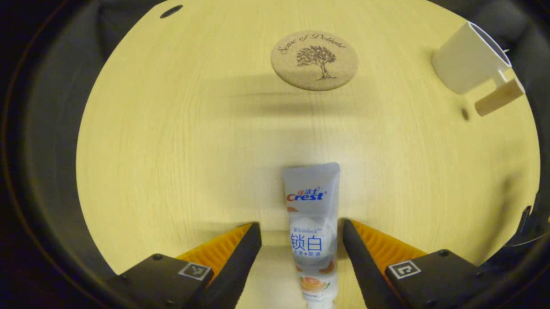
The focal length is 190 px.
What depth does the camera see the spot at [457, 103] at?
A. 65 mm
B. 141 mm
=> B
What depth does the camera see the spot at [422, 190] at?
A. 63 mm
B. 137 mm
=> B
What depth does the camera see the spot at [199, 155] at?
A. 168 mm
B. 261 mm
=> A
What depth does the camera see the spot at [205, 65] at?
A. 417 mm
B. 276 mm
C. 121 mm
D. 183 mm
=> D
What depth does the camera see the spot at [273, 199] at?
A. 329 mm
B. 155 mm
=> B
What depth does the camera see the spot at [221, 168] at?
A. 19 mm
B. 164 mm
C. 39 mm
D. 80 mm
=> B
